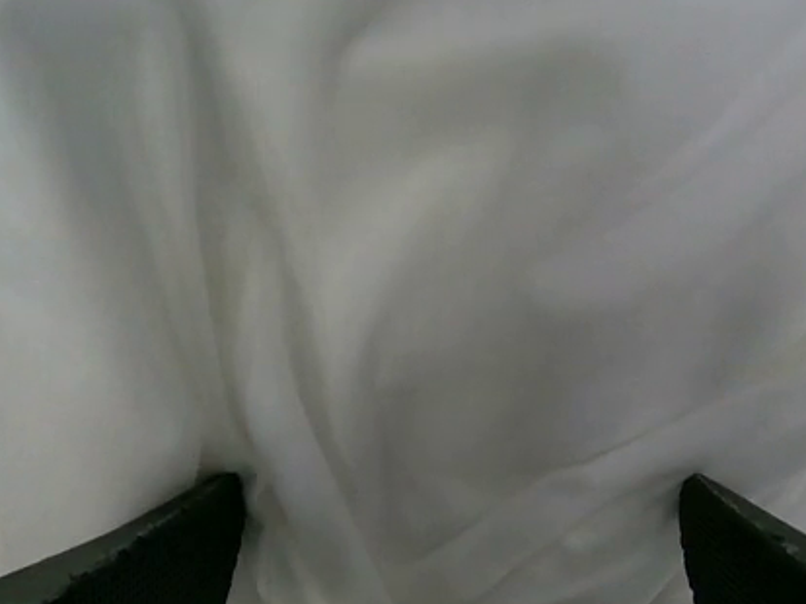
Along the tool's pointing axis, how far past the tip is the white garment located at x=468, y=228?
23 mm
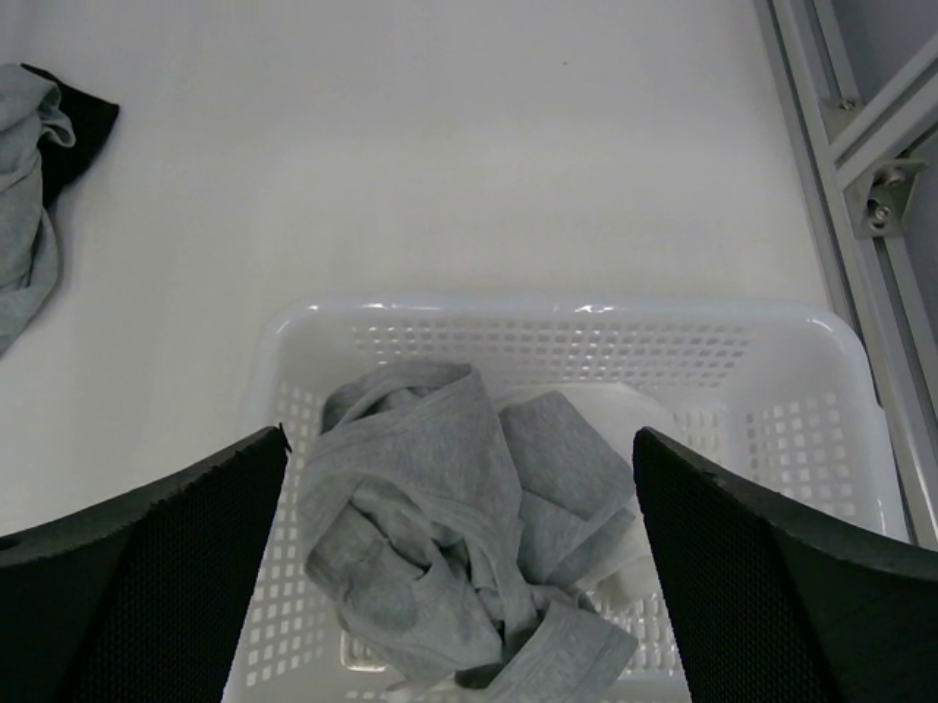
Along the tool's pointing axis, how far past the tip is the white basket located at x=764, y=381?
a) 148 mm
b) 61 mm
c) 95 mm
a
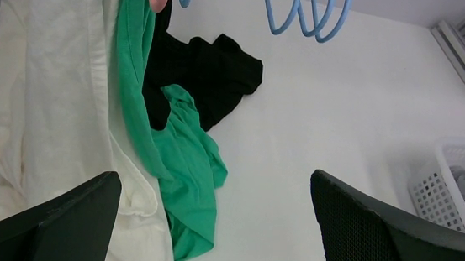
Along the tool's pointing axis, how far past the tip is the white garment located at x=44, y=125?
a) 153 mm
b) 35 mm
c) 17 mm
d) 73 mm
d
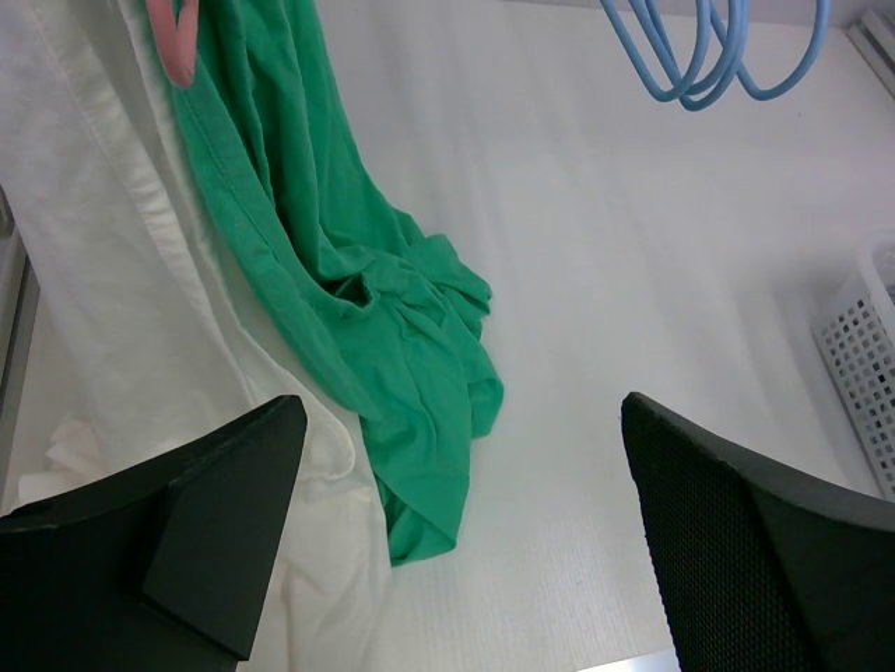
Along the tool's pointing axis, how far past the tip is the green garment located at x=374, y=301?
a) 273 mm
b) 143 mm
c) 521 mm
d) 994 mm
b
